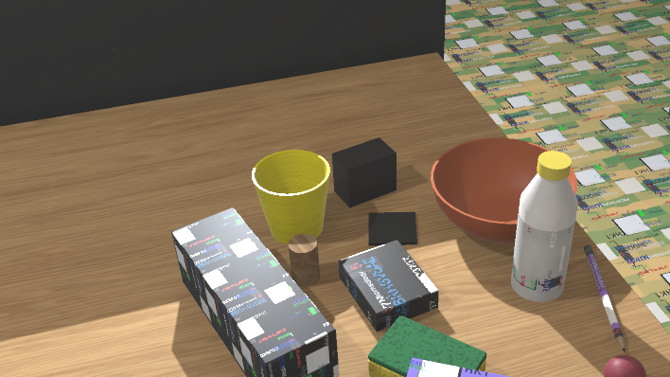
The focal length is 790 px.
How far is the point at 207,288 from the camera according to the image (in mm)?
747

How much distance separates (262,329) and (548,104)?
2046 mm

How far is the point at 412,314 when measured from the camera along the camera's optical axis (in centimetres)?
78.1

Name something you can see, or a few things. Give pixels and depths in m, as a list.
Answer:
- ball (625,375): 0.673 m
- cylinder (304,260): 0.807 m
- cup (290,180): 0.908 m
- bowl (486,185): 0.935 m

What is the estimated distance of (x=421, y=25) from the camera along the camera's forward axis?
3.940 feet

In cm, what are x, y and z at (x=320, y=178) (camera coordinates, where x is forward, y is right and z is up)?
(88.8, -1.6, 1.1)

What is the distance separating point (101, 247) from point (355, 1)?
51.5 cm

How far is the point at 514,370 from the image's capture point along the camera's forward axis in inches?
28.54

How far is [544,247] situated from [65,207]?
1.864 ft

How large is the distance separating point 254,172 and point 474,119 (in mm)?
359

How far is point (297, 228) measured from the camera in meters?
0.864

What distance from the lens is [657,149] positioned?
7.597ft

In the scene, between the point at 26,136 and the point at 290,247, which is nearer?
the point at 290,247

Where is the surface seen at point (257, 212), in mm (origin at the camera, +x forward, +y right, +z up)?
(934, -91, -29)

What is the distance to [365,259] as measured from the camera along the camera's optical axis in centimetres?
82.0

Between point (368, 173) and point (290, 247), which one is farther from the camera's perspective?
point (368, 173)

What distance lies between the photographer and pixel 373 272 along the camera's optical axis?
80.4 cm
